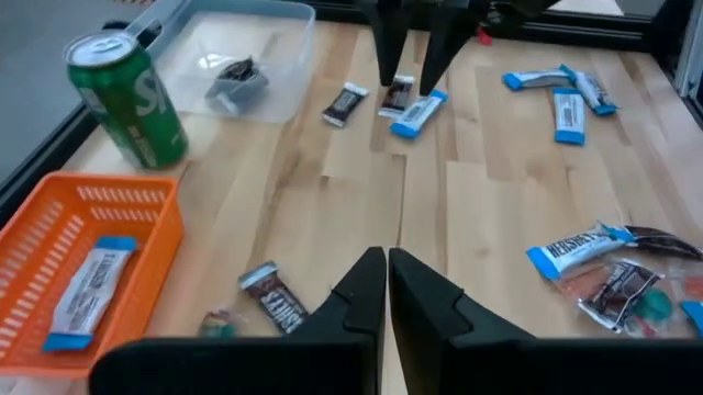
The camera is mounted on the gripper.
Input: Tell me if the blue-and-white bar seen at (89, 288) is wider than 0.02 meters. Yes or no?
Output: yes
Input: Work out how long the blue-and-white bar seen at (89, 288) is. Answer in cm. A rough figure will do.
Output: Looks like 9 centimeters.
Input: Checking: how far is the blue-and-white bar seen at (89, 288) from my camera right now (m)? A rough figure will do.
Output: Somewhere near 0.28 meters.
